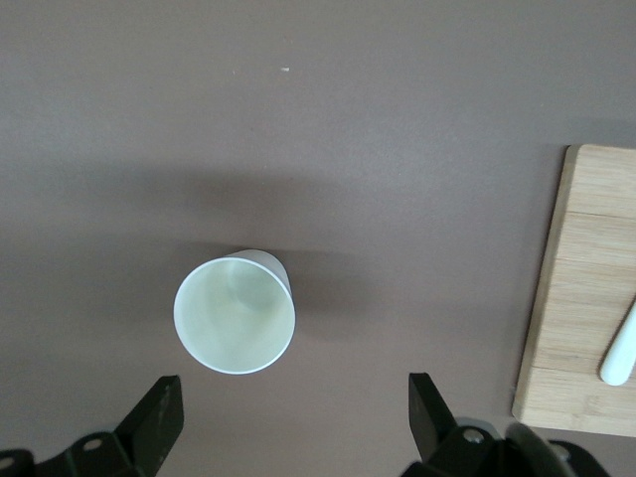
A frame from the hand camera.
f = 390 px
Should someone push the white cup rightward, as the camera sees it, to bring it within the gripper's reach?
yes
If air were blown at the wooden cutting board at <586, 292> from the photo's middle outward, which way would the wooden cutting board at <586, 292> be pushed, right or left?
right
